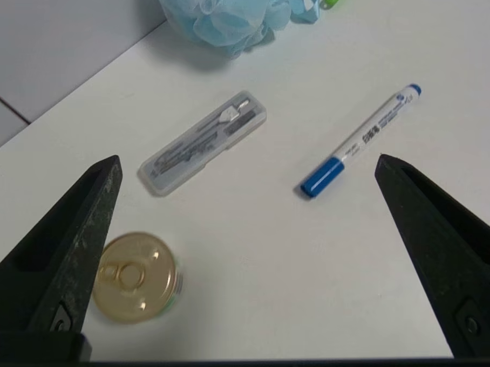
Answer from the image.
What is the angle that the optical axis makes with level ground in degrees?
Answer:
68 deg
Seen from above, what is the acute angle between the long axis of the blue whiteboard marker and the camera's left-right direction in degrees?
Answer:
43 deg
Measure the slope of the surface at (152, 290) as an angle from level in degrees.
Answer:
1 deg
